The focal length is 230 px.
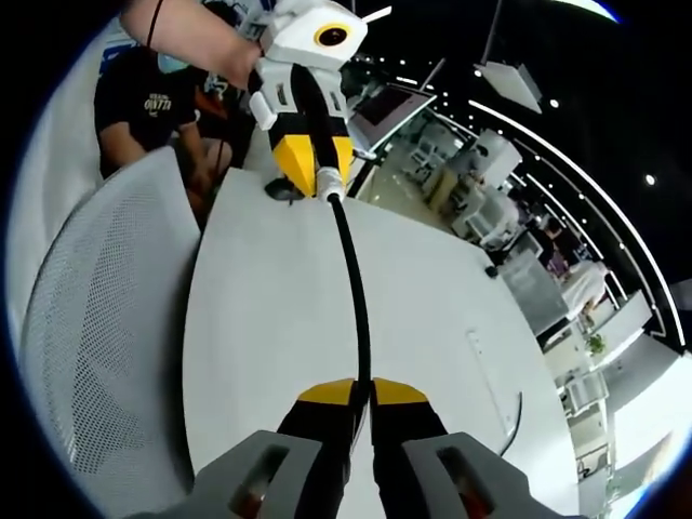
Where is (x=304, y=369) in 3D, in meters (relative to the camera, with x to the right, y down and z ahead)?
(-0.064, 0.131, 0.271)

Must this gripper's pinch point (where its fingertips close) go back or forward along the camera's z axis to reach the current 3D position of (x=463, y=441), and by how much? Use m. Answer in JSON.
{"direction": "back", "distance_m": 0.079}

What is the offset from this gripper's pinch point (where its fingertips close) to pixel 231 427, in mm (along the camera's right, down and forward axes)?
(-135, 110, 49)

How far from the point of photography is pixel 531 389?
0.498 metres

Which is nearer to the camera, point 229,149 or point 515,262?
point 229,149

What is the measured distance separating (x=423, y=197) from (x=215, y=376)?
4.054m

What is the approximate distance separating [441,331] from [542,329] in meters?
0.823

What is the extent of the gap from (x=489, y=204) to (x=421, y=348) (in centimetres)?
279.3

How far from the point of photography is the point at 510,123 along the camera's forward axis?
3.186 metres

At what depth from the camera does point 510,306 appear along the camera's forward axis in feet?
2.665

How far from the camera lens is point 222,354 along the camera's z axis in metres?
0.227

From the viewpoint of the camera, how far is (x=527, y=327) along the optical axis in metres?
0.787

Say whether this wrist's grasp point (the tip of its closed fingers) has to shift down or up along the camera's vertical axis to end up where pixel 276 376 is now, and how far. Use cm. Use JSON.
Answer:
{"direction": "down", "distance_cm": 7.1}

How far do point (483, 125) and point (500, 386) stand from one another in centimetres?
610.6

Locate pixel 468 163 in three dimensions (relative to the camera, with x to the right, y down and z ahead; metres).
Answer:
(2.007, -1.828, 3.350)

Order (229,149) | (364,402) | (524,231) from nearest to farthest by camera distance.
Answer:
(364,402)
(229,149)
(524,231)

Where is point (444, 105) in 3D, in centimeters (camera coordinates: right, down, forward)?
(222.0, -398.4, 423.0)

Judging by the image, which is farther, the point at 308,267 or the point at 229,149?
the point at 229,149

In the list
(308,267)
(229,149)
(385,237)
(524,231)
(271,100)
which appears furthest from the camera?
(524,231)

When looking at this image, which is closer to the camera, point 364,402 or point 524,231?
point 364,402

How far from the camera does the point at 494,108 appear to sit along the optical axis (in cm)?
327.6

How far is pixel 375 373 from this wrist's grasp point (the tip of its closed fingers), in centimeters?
21.7

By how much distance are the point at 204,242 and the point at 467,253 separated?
936mm

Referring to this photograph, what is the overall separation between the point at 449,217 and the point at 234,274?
3756 millimetres

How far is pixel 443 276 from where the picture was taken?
637 millimetres

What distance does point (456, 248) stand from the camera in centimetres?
86.4

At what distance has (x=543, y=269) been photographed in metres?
0.902
